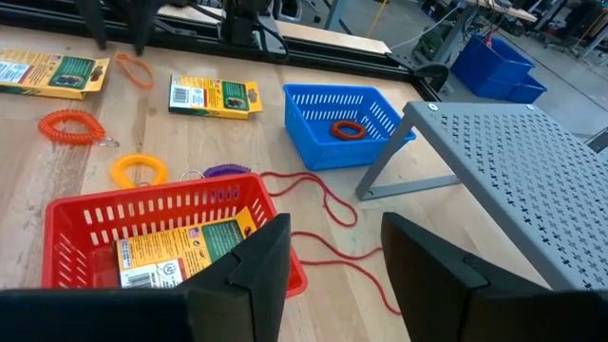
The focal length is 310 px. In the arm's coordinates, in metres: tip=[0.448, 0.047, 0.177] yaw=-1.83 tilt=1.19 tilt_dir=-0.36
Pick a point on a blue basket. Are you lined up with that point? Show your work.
Blue basket: at (318, 151)
Going straight down, the gripper lands: below the picture
Offset right in the picture ≈ 0.034 m
Offset up in the picture ≈ 0.202 m
Picture right, in the arm's axes = (cos(yaw), sin(yaw)) = (cos(-1.83), sin(-1.83)) = (-0.256, -0.967)
Picture up, in the arm's axes = (-sin(yaw), cos(yaw)) = (0.967, -0.256)
Move = offset right * picture right + offset up * picture up = 0.034 * (-0.256, -0.967) + 0.202 * (0.967, -0.256) = (0.187, -0.085) m
Target = tip + move = (0.448, 0.047) + (0.187, -0.085) = (0.635, -0.038) m
Length of the move = sqrt(0.187^2 + (-0.085)^2) = 0.205 m
Lined up (within 0.02 m)? 0.205 >= 0.02, so no
